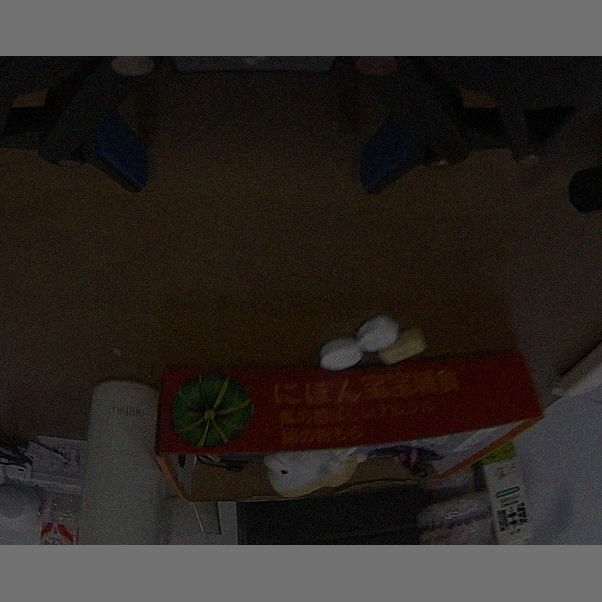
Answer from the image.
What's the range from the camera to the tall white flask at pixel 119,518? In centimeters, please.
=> 24.6 cm
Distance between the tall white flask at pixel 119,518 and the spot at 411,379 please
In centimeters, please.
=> 24.4 cm
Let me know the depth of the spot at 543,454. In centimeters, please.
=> 74.7 cm
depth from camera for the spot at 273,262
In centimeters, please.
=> 21.8 cm
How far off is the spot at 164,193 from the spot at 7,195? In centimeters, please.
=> 7.8 cm
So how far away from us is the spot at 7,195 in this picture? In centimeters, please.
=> 15.5 cm
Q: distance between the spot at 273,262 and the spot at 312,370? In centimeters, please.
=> 12.1 cm
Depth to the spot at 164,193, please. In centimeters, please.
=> 17.2 cm
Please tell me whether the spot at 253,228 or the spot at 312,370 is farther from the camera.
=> the spot at 312,370
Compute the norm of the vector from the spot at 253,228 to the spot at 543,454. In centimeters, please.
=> 86.7 cm
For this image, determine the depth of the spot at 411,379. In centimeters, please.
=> 31.7 cm
